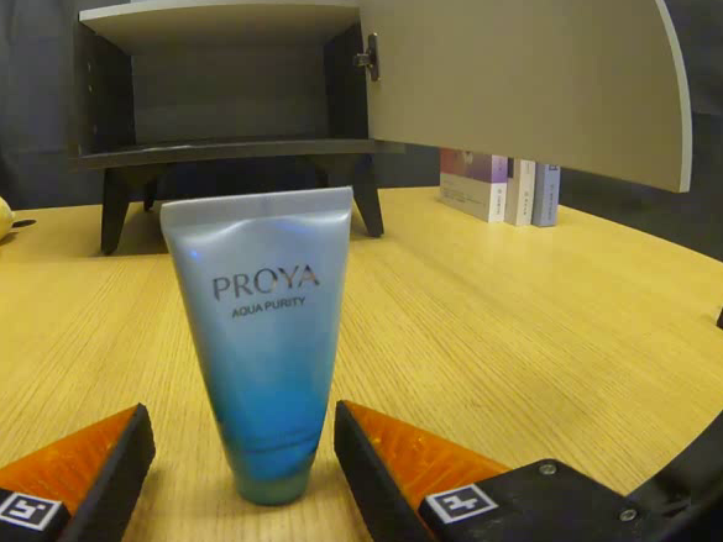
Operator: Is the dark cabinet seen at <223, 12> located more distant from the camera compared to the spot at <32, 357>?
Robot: yes
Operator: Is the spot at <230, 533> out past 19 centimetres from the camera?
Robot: no
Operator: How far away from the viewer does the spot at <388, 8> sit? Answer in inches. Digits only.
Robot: 13
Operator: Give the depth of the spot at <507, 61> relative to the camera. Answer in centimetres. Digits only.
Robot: 21
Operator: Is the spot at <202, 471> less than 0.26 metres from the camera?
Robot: yes
